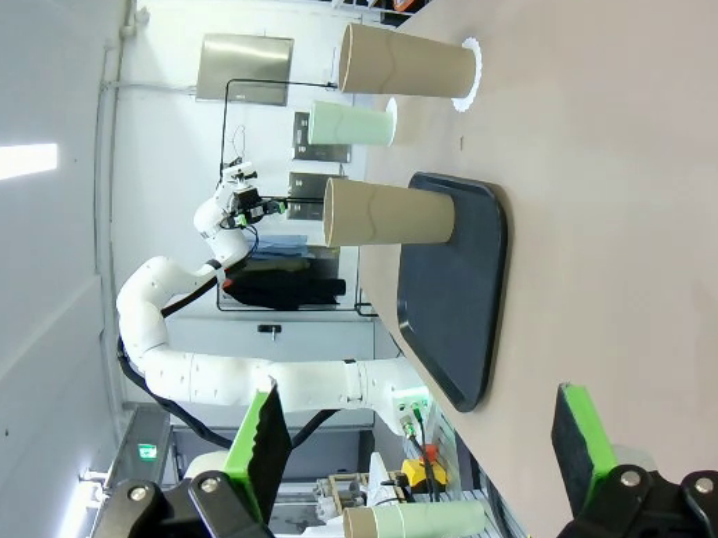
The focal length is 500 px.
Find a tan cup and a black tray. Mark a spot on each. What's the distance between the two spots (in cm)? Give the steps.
Tan cup: at (365, 212), depth ~ 58.8 cm
Black tray: at (448, 281), depth ~ 63.7 cm
Offset across the image ~ 13.1 cm
Depth offset = 63.7 - 58.8 = 4.9 cm
Distance = sqrt(offset across the image**2 + depth offset**2) = sqrt(13.1**2 + 4.9**2) = 14.0 cm
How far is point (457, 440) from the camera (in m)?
0.930
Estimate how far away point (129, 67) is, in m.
3.533
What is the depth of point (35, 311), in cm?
245.7
